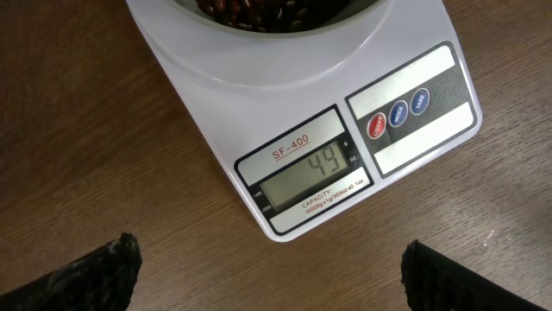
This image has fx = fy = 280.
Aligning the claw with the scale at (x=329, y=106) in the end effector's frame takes 3.0 cm right and 2.7 cm up.
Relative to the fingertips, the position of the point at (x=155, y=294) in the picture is lower.
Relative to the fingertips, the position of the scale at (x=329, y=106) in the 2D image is higher.
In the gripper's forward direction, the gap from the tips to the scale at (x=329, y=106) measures 8.4 cm.
